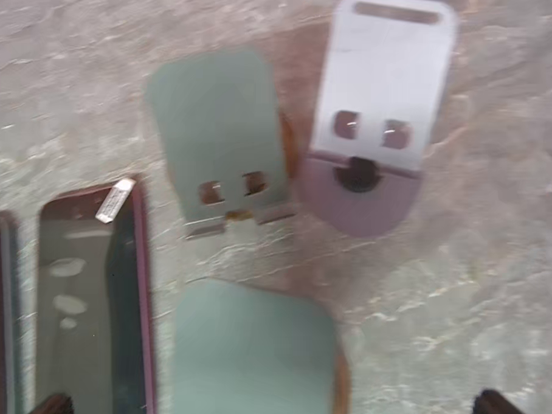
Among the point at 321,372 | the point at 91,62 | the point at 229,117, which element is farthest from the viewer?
the point at 91,62

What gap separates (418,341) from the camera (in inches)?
9.82

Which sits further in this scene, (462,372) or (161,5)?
(161,5)

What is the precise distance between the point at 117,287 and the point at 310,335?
151 millimetres

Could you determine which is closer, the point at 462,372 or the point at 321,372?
the point at 321,372

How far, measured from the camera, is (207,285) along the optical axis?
0.167 m

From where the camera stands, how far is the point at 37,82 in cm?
32.5

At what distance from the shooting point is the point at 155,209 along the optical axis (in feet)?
0.939

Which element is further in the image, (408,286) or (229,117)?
(408,286)

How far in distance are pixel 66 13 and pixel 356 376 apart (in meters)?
0.353

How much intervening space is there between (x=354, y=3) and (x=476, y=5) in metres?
0.175

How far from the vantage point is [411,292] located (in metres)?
0.258

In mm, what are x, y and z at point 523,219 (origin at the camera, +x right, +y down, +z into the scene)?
(158, 7, 266)

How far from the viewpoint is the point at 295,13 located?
32.9 centimetres

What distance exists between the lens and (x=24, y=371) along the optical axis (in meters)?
0.260

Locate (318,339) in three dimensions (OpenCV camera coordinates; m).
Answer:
(0.016, 0.048, 0.163)

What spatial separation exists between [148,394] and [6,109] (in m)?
0.236

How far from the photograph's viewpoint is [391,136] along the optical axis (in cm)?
21.6

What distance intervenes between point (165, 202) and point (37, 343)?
0.371ft

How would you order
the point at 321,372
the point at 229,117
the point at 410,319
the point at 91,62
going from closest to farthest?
the point at 321,372, the point at 229,117, the point at 410,319, the point at 91,62

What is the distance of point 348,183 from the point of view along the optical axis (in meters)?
0.277

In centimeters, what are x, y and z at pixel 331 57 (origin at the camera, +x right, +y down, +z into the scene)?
(2.9, -7.3, 21.0)

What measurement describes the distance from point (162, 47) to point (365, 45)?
0.190 m
